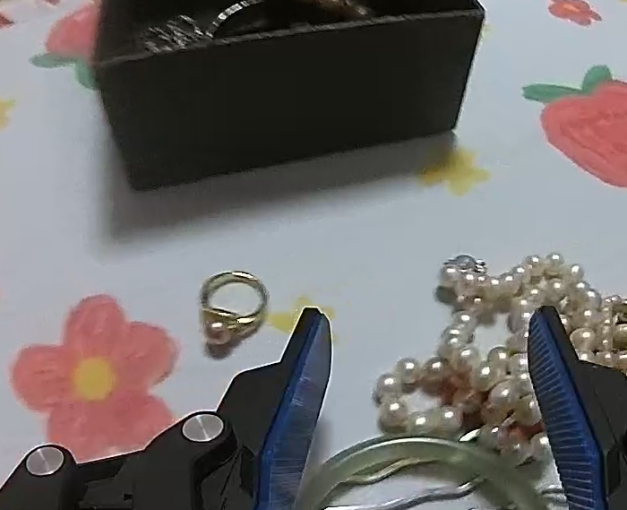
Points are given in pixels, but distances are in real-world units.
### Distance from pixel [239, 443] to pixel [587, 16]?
Approx. 29.9 cm.

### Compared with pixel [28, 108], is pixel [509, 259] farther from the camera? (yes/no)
No.

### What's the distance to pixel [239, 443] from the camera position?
Approx. 8.2 cm.

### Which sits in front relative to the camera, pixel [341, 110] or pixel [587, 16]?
Pixel [341, 110].

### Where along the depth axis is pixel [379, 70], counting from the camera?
Approx. 17.3 cm.

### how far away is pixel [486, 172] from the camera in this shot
Approx. 19.9 cm.

